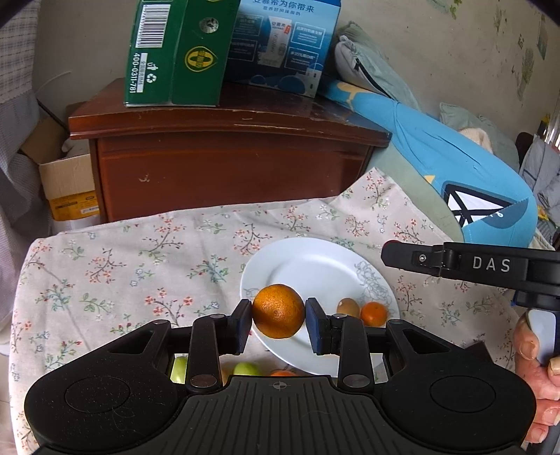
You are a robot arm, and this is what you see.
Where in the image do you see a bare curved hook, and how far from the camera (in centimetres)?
This photo doesn't show any bare curved hook.
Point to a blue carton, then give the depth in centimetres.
284,46, 43.9 centimeters
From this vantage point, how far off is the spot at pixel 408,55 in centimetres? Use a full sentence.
The depth at the spot at pixel 408,55 is 71.0 centimeters.
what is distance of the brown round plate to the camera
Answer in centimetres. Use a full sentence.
I can't tell, because I don't see any brown round plate.
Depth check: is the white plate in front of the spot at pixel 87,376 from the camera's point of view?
nope
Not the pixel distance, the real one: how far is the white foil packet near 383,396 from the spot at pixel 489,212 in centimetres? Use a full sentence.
The camera can't see the white foil packet from here.
